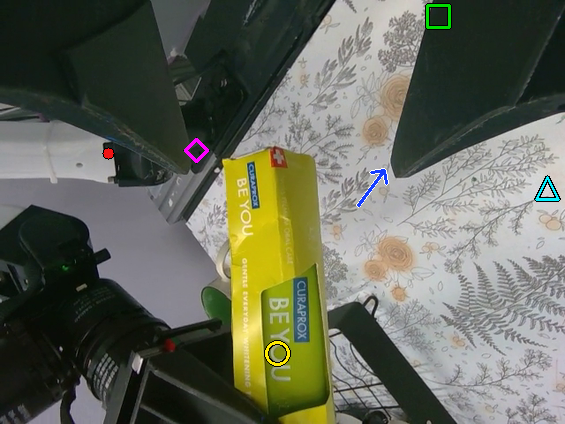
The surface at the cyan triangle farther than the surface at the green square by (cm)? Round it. 16 centimetres.
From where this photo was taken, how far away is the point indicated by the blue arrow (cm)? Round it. 36 centimetres.
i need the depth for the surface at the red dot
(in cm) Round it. 39 centimetres.
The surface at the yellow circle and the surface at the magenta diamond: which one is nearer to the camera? The surface at the yellow circle.
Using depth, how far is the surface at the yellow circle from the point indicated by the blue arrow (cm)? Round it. 25 centimetres.
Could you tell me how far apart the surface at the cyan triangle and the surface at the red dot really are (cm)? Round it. 43 centimetres.
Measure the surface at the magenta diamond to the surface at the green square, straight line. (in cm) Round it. 47 centimetres.
